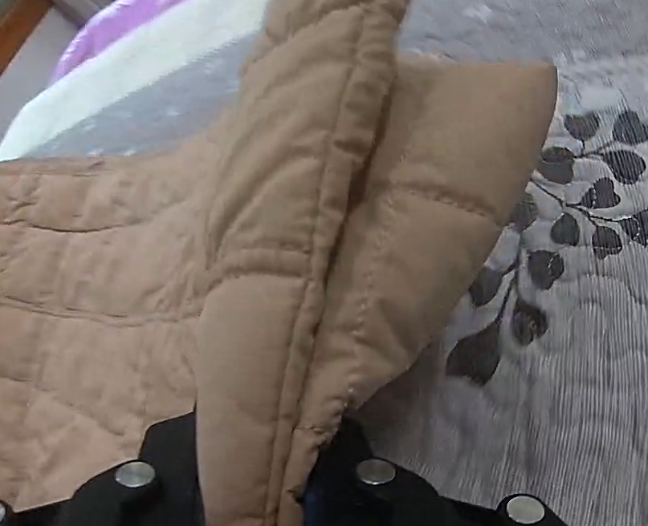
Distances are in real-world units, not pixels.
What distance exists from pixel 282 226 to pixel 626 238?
18.2 centimetres

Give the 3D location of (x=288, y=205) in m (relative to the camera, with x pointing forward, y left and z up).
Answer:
(0.093, 0.007, 0.011)

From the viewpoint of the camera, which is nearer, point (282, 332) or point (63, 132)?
point (282, 332)

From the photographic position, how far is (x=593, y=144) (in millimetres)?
224

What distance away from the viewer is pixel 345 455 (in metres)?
0.086

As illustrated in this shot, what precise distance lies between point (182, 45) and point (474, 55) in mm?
391

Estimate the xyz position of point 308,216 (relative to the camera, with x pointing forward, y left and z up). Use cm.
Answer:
(9.3, 0.3, 0.9)

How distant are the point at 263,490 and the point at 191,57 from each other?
53.0 centimetres

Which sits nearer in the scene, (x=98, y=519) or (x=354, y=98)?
(x=98, y=519)

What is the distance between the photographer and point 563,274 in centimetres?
20.7

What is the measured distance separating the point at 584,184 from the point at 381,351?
0.183 m

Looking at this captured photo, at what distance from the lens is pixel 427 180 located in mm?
97

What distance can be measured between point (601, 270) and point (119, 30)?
1.136 m

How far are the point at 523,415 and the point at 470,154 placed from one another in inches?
5.37

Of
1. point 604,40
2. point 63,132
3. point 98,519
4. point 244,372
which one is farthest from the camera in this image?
point 63,132

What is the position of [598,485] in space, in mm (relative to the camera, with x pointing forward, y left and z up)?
(159, -112, -87)

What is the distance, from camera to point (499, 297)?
0.218m

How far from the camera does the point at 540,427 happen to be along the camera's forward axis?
183 millimetres

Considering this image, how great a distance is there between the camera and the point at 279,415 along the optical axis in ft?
0.275

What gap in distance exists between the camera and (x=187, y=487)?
0.246 ft

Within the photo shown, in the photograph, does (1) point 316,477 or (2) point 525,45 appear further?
(2) point 525,45

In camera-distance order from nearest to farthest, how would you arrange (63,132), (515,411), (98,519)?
1. (98,519)
2. (515,411)
3. (63,132)

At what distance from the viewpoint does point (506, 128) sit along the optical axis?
0.100m
